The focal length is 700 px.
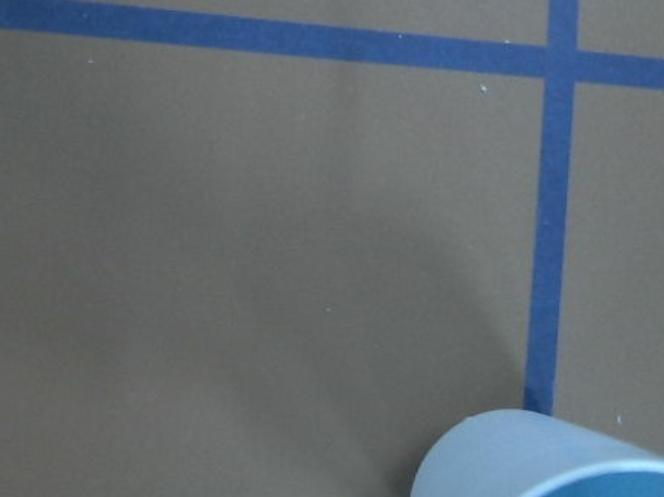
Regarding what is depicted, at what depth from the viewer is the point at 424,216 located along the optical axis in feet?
0.702

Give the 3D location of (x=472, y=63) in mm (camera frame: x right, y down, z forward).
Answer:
(44, -58, 212)

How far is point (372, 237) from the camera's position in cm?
21.3

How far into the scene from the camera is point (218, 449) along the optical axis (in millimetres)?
213

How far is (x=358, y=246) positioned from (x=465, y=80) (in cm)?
6.1

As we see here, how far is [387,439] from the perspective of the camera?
0.218 m

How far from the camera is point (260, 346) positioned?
0.697 feet

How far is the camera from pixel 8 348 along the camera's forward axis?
0.677ft

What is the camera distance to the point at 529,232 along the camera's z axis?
21.7 centimetres

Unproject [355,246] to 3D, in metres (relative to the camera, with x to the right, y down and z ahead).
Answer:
(0.007, -0.001, 0.213)

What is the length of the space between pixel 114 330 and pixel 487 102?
0.433 feet

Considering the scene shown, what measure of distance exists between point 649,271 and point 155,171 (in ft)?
0.520

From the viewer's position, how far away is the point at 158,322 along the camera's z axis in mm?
209

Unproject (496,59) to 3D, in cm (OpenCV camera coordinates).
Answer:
(5.1, -5.9, 21.3)

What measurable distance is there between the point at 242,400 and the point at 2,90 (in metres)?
0.113

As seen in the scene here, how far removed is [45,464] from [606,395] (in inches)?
6.81

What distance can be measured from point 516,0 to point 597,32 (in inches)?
1.11

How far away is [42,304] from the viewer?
0.677ft
